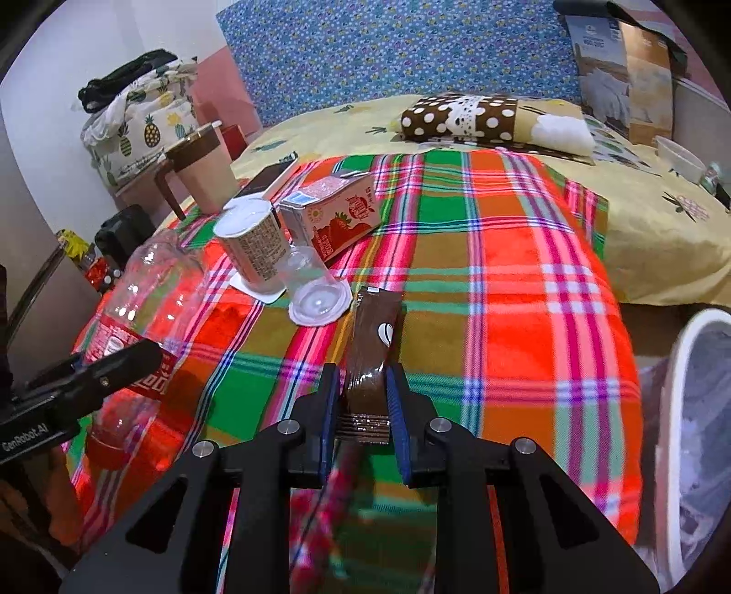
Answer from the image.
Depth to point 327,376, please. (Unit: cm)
Seen from the camera, point 327,376 lies at a depth of 10.7 centimeters.
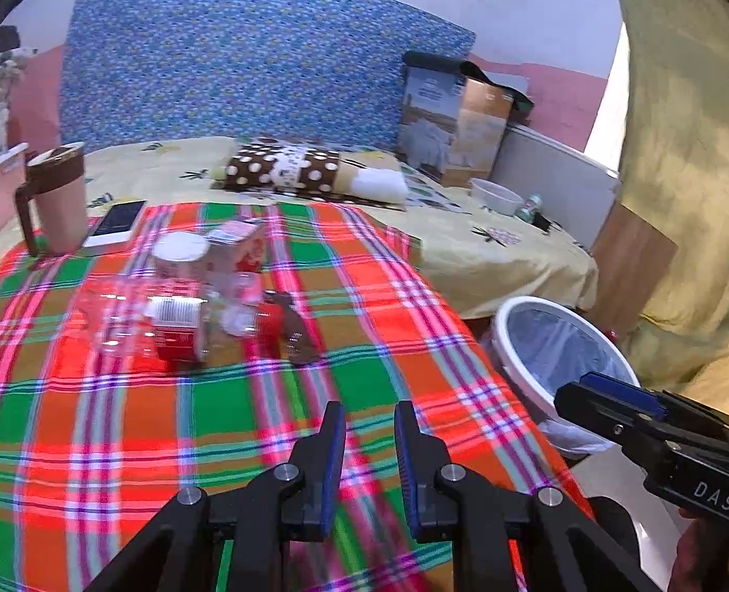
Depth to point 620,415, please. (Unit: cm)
Seen from the camera, point 620,415 lies at a depth of 10.1 centimeters.
